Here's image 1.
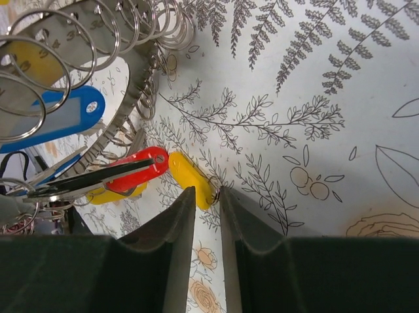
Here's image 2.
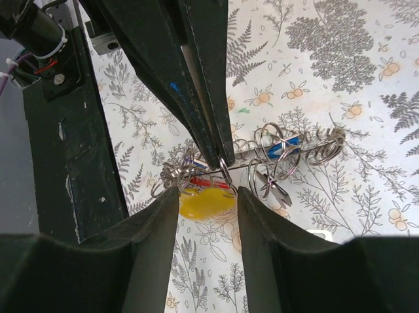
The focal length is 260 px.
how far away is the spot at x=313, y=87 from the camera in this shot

Its depth is about 27.9 cm.

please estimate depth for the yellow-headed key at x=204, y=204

19.3 cm.

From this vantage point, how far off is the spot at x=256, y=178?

26.6 cm, roughly.

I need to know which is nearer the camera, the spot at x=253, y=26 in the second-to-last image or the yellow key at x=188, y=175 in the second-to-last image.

The spot at x=253, y=26 in the second-to-last image is closer.

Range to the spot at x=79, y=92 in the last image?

Estimated at 38.5 cm.

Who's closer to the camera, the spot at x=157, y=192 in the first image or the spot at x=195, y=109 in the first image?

Looks like the spot at x=195, y=109 in the first image.

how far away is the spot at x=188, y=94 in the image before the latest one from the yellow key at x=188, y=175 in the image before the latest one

Somewhere around 5.1 cm.

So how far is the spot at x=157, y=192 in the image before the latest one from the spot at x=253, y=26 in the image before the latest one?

Approximately 14.2 cm.

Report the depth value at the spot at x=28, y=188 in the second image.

The spot at x=28, y=188 in the second image sits about 35.3 cm away.

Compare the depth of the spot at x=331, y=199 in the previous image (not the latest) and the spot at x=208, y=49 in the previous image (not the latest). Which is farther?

The more distant is the spot at x=208, y=49 in the previous image (not the latest).

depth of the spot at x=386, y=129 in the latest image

Roughly 24.5 cm.

